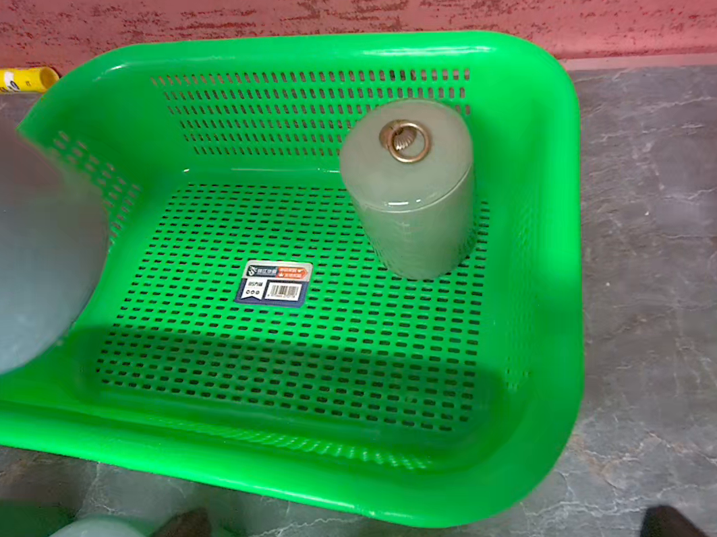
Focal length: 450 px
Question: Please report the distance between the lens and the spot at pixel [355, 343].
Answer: about 312 mm

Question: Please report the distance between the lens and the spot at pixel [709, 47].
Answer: about 377 mm

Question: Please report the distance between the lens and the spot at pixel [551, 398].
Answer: about 177 mm

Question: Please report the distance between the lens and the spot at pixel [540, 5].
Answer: about 384 mm

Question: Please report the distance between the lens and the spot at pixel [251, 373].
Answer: about 322 mm

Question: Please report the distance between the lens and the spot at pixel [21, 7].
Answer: about 516 mm

